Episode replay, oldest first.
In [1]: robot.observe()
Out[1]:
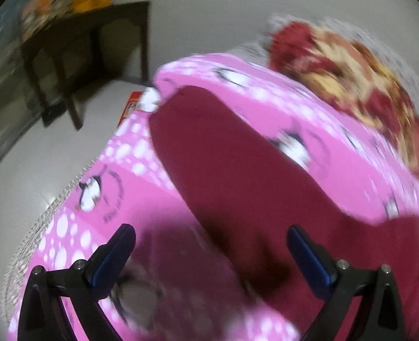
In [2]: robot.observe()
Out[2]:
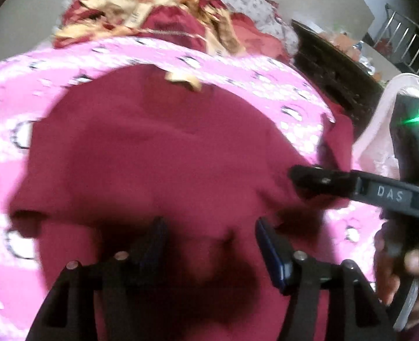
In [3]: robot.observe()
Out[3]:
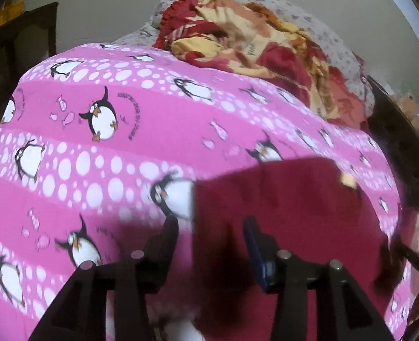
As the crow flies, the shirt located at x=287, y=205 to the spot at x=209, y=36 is 0.431 meters.
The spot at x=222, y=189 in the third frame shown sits 0.174 meters from the camera.
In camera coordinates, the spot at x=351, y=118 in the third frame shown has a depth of 0.628 meters.
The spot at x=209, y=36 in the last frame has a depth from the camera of 0.364 meters.
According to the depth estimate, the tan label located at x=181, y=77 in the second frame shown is 0.213 meters from the camera.
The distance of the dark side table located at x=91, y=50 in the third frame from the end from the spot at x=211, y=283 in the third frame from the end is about 2.183 meters.
